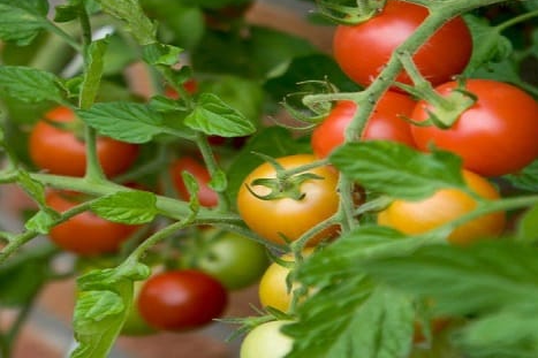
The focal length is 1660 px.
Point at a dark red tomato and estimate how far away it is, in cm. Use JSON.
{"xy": [392, 33], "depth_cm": 62.3}
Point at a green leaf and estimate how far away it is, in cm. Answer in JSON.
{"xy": [398, 168], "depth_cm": 52.2}
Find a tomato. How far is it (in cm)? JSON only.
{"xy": [489, 128], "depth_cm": 59.7}
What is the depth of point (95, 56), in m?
0.619
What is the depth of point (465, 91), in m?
0.596
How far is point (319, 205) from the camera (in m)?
0.627
